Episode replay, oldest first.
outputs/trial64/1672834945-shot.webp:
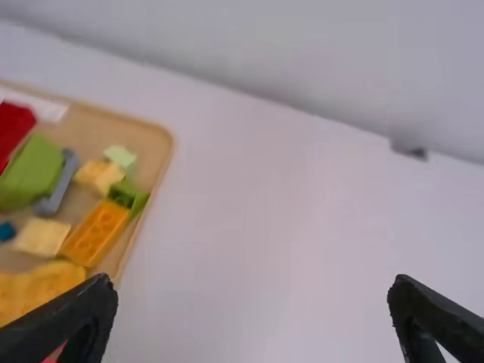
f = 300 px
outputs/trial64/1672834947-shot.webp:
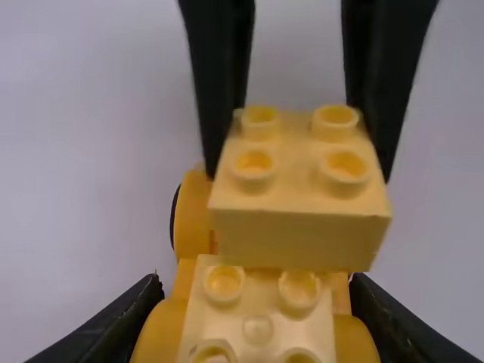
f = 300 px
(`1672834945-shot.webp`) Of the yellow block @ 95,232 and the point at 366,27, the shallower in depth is the yellow block @ 95,232.
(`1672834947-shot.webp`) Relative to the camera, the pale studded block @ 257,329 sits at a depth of 2.5 inches.
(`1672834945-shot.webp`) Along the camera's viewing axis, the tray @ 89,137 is 14.4 inches out.
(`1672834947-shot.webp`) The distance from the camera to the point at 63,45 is 8.1 inches.
